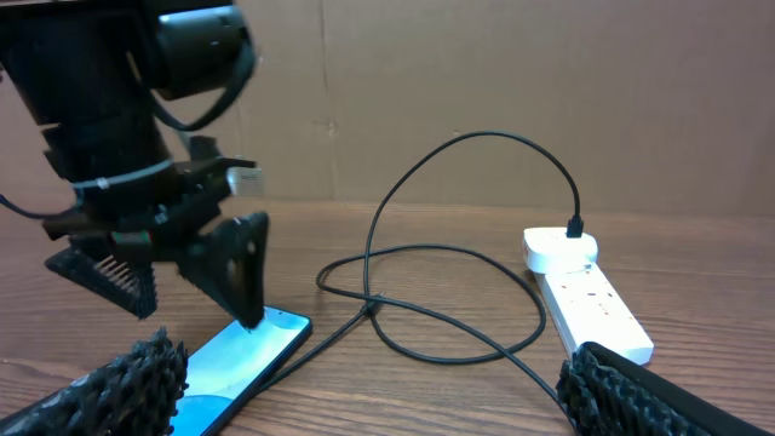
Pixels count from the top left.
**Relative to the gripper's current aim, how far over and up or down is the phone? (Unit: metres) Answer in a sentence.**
Move the gripper 0.123 m to the left and 0.172 m down.

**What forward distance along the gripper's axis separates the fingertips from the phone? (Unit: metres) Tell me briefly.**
I'd say 0.170 m.

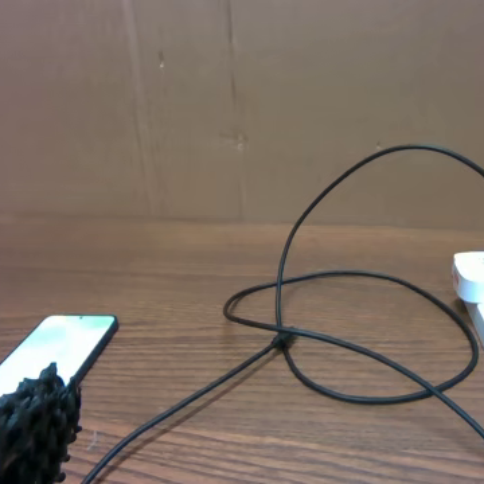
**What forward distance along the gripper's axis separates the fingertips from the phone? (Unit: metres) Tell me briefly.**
I'd say 0.247 m.

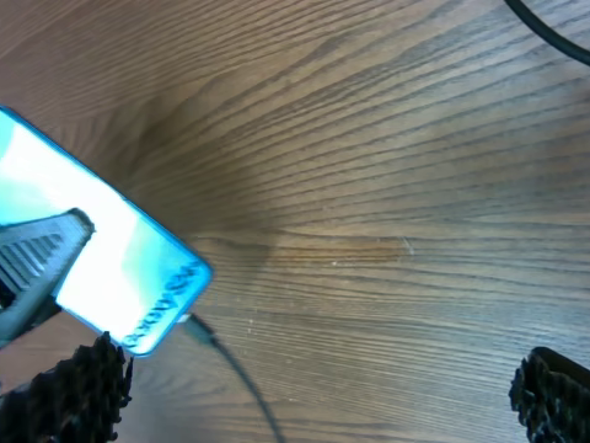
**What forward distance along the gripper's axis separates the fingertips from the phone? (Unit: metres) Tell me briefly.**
I'd say 0.126 m.

